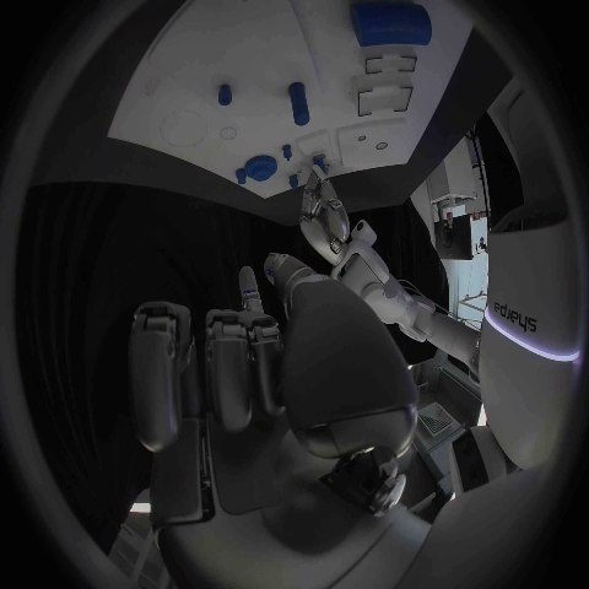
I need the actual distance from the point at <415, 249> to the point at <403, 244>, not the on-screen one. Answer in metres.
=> 0.140 m
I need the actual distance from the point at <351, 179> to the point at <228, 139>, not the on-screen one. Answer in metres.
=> 0.337 m
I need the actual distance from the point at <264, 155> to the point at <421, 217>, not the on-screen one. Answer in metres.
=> 1.699 m
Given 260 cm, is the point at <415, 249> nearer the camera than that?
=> Yes
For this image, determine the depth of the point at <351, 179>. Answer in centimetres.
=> 39.7 cm
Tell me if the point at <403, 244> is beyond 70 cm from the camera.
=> Yes
